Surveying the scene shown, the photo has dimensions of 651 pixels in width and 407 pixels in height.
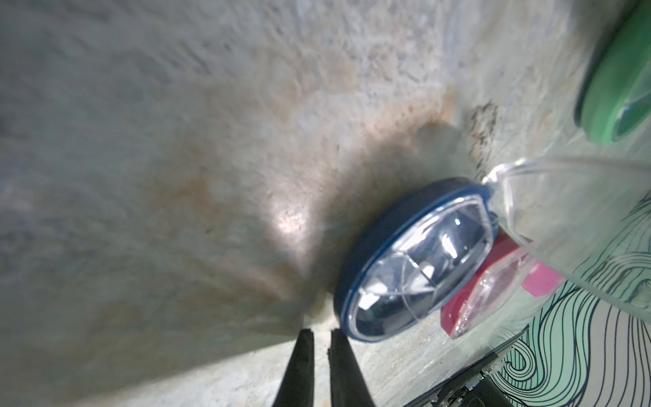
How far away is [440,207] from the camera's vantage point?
7.6cm

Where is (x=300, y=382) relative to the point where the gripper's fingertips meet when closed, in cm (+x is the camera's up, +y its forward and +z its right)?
(0.2, -2.8, -0.6)

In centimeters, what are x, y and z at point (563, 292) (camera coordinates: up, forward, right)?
(-18.9, 54.1, 57.7)

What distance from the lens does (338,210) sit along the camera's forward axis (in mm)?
75

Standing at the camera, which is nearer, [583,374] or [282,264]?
[282,264]

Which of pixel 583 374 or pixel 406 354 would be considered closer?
pixel 406 354

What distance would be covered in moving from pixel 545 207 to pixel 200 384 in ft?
0.809

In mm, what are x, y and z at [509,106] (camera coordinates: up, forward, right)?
(38, 93, 76)

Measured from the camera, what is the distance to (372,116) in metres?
0.063

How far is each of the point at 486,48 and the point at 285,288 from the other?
0.099m

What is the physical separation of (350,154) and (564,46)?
10.5cm

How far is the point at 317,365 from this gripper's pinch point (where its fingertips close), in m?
0.038

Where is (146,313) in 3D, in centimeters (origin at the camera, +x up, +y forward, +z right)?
(-2.6, 5.9, -4.5)

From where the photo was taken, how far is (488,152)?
101 mm

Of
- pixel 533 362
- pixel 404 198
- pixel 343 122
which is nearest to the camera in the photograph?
pixel 343 122

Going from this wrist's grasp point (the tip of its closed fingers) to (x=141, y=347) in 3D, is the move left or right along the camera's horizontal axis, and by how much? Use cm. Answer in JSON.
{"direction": "left", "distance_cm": 5.0}

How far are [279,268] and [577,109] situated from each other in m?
0.174

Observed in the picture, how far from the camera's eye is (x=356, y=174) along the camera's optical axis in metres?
0.071

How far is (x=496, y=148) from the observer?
103 millimetres

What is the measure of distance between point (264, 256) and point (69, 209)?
4.2cm

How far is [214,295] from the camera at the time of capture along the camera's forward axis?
67mm

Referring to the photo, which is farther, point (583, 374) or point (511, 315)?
point (583, 374)

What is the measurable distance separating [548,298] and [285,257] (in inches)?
27.56

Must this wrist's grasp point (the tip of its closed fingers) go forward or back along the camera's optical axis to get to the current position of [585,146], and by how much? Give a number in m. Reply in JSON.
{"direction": "forward", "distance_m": 0.062}

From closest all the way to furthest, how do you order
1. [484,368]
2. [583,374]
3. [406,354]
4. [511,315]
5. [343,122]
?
[343,122] < [406,354] < [511,315] < [484,368] < [583,374]

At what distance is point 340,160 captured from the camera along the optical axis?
0.066 metres

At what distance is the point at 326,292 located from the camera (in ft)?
0.303
